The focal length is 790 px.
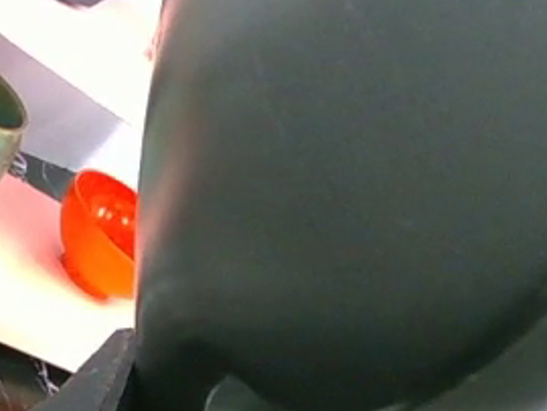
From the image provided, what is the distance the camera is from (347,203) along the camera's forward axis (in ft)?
0.233

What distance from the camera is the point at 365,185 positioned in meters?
0.069

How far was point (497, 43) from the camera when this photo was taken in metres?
0.058

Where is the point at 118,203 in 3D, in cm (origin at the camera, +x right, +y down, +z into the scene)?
(-11.8, -0.1, 59.5)

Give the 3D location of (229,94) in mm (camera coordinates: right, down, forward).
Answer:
(-5, -11, 81)

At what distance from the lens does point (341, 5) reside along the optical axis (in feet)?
0.226

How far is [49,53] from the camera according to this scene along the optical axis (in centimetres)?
37.4

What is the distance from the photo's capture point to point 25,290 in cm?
50.6

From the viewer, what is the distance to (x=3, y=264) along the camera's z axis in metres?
0.506

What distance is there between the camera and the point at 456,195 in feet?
0.205

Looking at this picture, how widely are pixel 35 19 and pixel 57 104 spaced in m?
0.344

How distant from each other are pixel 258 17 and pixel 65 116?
68.2 centimetres

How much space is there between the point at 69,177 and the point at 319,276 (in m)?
0.725

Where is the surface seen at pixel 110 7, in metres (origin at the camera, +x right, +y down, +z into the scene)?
(-0.099, -0.119, 0.477)

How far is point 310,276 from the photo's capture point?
0.248ft

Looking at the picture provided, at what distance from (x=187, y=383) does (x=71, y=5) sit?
367 mm
